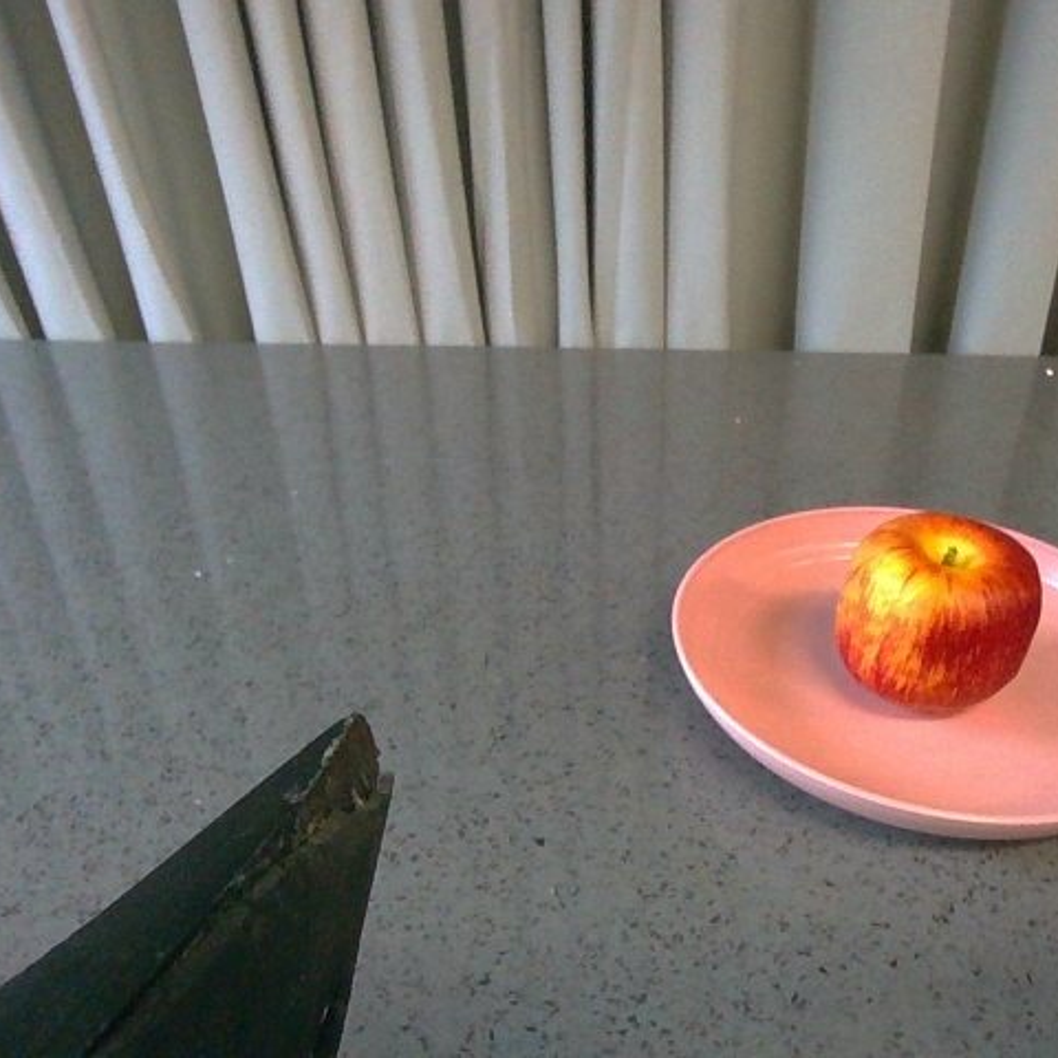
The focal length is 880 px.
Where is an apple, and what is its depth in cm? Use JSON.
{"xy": [942, 596], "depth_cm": 29.3}
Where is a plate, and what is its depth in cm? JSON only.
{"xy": [1015, 765], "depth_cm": 30.9}
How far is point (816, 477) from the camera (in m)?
0.526
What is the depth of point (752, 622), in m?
0.375
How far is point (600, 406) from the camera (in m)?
0.624
